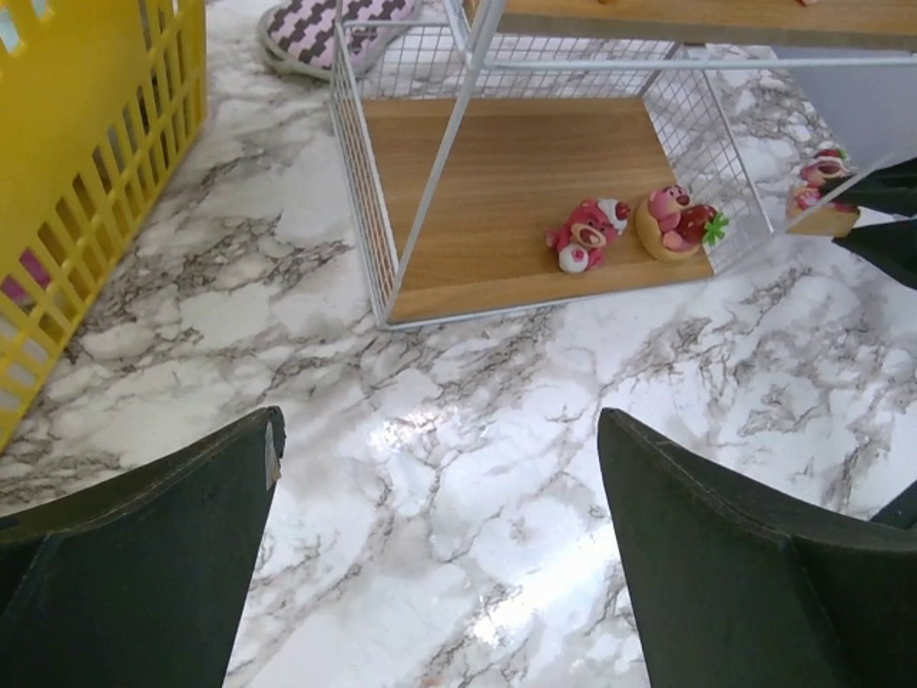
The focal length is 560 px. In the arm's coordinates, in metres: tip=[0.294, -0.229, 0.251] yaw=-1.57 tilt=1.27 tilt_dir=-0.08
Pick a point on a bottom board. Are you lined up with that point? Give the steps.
Bottom board: pixel (526, 158)
Where the gripper would land, going straight down: (354, 511)
Error right in the image ≈ 0.120 m
Error up in the image ≈ 0.289 m
Image right, in the arm's axes = (cos(yaw), sin(yaw)) = (cos(-1.57), sin(-1.57)) = (0.001, -1.000)
Image up, in the arm's axes = (-sin(yaw), cos(yaw)) = (1.000, 0.001)
Move = error right × image right + error up × image up = 0.120 × (0.001, -1.000) + 0.289 × (1.000, 0.001) = (0.289, -0.120) m
Goal = tip + move = (0.294, -0.229) + (0.289, -0.120) = (0.583, -0.349) m
Distance to move = √(0.289² + (-0.120)²) = 0.313 m
Lined up (within 0.02 m)? 0.313 ≥ 0.02, so no
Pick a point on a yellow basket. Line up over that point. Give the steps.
Yellow basket: pixel (103, 78)
Where the gripper would land, going straight down: (354, 511)
Error right in the image ≈ -0.143 m
Error up in the image ≈ 0.175 m
Image right, in the arm's axes = (cos(yaw), sin(yaw)) = (cos(-1.57), sin(-1.57)) = (0.001, -1.000)
Image up, in the arm's axes = (-sin(yaw), cos(yaw)) = (1.000, 0.001)
Move = error right × image right + error up × image up = -0.143 × (0.001, -1.000) + 0.175 × (1.000, 0.001) = (0.175, 0.143) m
Goal = tip + move = (0.294, -0.229) + (0.175, 0.143) = (0.469, -0.086) m
Distance to move = √(0.175² + 0.143²) = 0.226 m
Lined up to begin with (within 0.02 m)? 0.226 ≥ 0.02, so no
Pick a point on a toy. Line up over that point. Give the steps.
Toy: pixel (596, 222)
Where the gripper would land, going straight down: (354, 511)
Error right in the image ≈ 0.151 m
Error up in the image ≈ 0.199 m
Image right, in the arm's axes = (cos(yaw), sin(yaw)) = (cos(-1.57), sin(-1.57)) = (0.001, -1.000)
Image up, in the arm's axes = (-sin(yaw), cos(yaw)) = (1.000, 0.001)
Move = error right × image right + error up × image up = 0.151 × (0.001, -1.000) + 0.199 × (1.000, 0.001) = (0.199, -0.151) m
Goal = tip + move = (0.294, -0.229) + (0.199, -0.151) = (0.493, -0.380) m
Distance to move = √(0.199² + (-0.151)²) = 0.250 m
Lined up to begin with (within 0.02 m)? 0.250 ≥ 0.02, so no
